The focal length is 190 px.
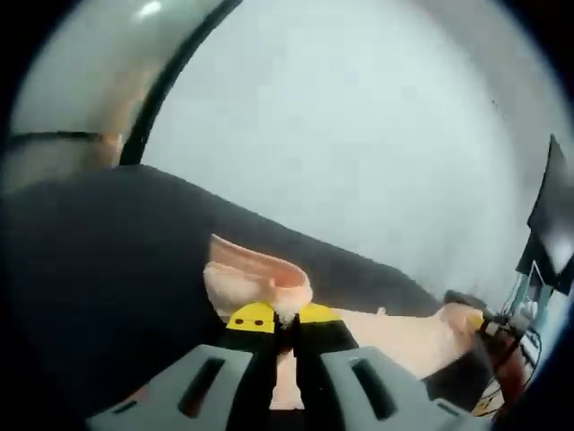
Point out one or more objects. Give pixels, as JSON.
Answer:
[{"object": "pink towel", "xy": [256, 277]}]

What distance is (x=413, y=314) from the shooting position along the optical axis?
35.2 centimetres

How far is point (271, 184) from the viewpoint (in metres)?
0.616

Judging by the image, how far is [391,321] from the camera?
28.3 centimetres

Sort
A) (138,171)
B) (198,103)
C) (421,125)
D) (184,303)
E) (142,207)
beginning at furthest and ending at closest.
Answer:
(421,125) > (198,103) > (138,171) > (142,207) > (184,303)

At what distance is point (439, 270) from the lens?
876 millimetres

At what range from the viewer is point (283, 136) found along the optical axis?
578 millimetres

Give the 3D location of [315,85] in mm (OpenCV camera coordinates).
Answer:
(79, -443, 539)

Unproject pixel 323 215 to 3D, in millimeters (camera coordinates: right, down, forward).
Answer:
(111, 3, 670)

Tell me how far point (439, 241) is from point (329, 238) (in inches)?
26.65

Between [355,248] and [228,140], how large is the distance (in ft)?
2.026

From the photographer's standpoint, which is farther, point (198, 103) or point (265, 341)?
point (198, 103)

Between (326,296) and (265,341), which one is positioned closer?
(265,341)

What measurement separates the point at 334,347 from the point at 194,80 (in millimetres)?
758

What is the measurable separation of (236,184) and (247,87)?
1.098 feet

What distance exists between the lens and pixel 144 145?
505mm

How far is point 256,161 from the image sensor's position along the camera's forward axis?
0.589 metres

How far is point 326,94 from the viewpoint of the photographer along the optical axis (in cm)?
55.2
